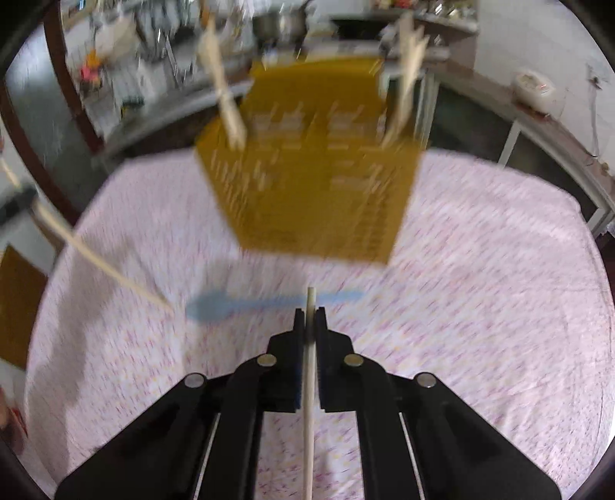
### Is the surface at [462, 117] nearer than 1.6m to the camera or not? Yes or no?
Yes.

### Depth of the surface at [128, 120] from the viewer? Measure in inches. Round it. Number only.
28

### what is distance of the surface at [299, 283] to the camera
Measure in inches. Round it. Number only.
9

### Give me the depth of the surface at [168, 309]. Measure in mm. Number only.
213

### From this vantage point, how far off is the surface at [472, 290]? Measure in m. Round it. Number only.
0.20

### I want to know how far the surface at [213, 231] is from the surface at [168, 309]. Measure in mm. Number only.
105

